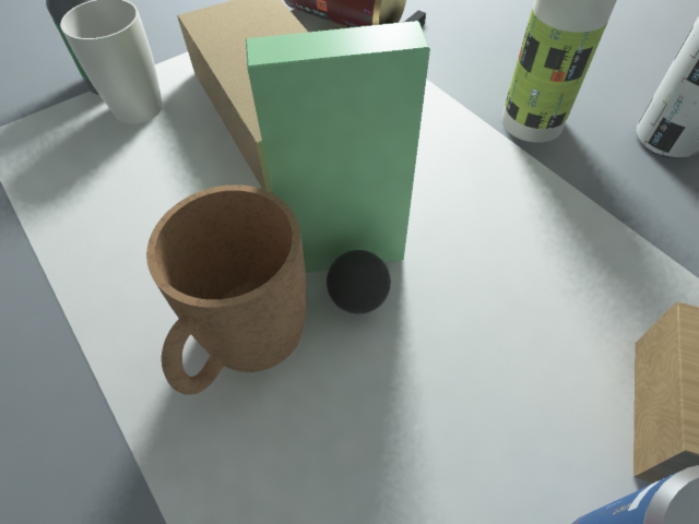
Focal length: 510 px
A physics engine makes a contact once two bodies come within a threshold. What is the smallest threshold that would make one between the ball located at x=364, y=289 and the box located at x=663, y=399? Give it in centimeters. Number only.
16
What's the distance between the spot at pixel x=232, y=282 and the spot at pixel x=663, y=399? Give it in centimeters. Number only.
27
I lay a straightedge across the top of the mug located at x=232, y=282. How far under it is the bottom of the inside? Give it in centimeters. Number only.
9
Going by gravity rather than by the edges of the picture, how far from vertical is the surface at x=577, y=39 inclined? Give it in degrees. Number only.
0
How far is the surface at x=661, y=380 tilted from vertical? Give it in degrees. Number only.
0
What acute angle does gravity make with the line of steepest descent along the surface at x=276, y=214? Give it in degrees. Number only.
1
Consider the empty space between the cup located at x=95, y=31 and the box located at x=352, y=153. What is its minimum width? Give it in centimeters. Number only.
19
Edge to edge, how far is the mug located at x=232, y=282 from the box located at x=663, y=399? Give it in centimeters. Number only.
20
